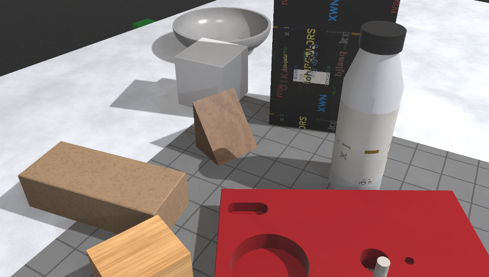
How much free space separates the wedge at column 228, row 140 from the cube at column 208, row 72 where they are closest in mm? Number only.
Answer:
29
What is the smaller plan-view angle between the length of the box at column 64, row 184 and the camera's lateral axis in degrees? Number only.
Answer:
21
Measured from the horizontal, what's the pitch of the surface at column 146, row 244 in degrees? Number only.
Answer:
0
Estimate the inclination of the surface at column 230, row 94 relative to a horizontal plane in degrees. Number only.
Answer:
52
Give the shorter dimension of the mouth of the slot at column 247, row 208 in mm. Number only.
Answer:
12
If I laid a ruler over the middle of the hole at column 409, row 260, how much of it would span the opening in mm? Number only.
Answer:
6
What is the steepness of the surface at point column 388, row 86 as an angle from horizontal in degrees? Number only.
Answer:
72
